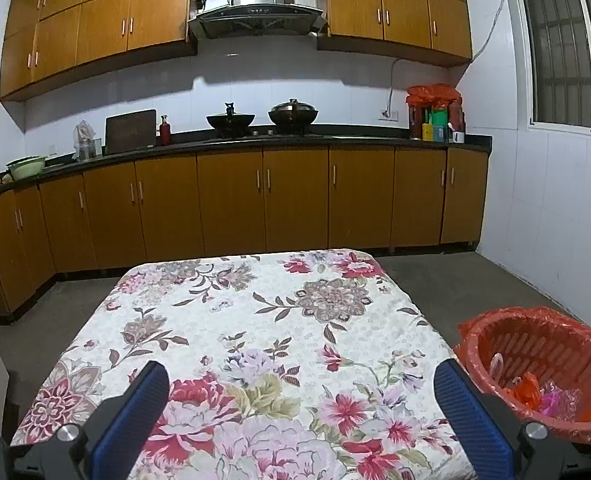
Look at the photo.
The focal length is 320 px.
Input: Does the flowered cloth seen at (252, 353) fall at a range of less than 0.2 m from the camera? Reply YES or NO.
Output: NO.
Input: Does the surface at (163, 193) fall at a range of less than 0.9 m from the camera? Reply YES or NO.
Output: NO.
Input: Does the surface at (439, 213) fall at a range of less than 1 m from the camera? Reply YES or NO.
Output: NO.
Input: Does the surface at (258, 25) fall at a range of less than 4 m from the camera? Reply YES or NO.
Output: YES.
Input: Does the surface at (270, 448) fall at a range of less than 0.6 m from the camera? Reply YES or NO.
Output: YES.
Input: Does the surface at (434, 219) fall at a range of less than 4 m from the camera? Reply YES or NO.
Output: YES.
